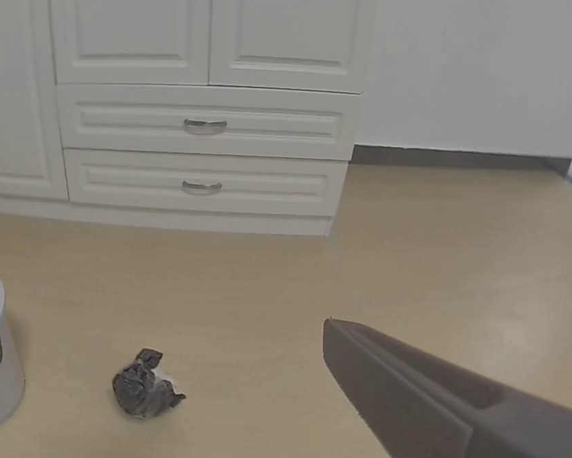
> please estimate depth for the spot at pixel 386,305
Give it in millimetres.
~943 mm.
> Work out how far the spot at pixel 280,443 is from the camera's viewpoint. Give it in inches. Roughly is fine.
~24 in.
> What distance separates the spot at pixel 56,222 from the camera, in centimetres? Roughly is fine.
~94 cm.
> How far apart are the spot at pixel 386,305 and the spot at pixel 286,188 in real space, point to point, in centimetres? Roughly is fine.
~40 cm.
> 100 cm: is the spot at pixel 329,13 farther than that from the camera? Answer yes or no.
No.
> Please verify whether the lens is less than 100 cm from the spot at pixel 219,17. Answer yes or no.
Yes.
